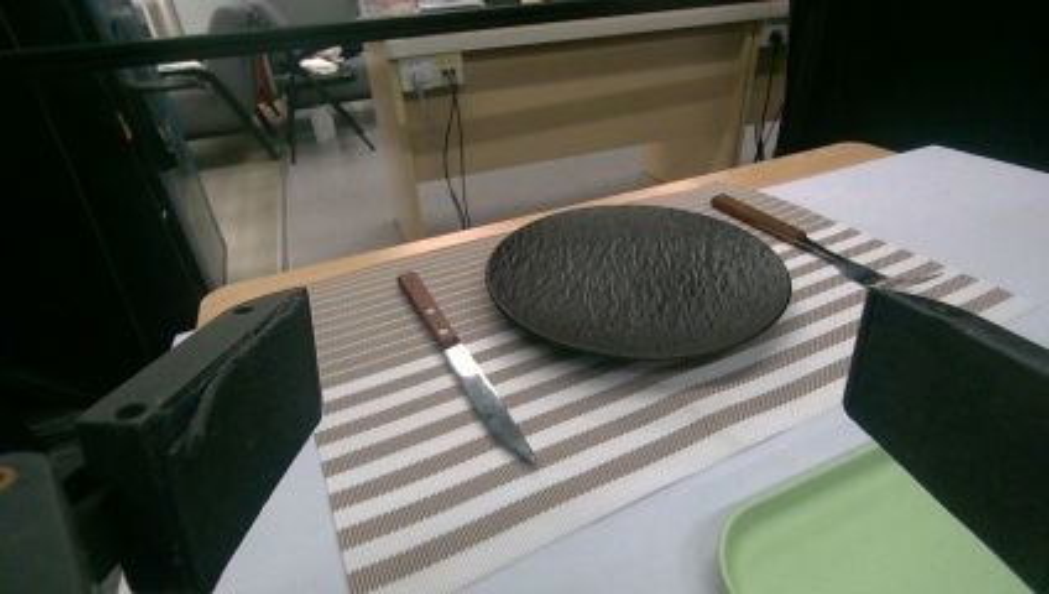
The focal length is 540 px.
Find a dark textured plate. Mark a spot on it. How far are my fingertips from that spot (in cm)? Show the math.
Where the fingertips would meet: at (571, 306), depth ≈ 11.2 cm
Dark textured plate: at (637, 280), depth ≈ 39.2 cm
Ahead = object depth - fingertip depth = 39.2 - 11.2 = 28.0 cm
Right of the fingertips ≈ 7.2 cm
Down from the fingertips ≈ -1.4 cm
Distance = √(ahead² + right² + down²) = √(28.0² + 7.2² + (-1.4)²) = 28.9 cm
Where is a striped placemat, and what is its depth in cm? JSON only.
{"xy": [595, 434], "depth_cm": 28.1}
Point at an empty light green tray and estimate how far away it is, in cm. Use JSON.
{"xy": [867, 545], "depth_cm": 21.9}
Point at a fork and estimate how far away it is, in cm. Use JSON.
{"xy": [802, 238], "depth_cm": 43.8}
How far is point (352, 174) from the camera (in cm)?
275.2
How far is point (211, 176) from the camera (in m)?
2.89
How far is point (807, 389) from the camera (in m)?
0.30
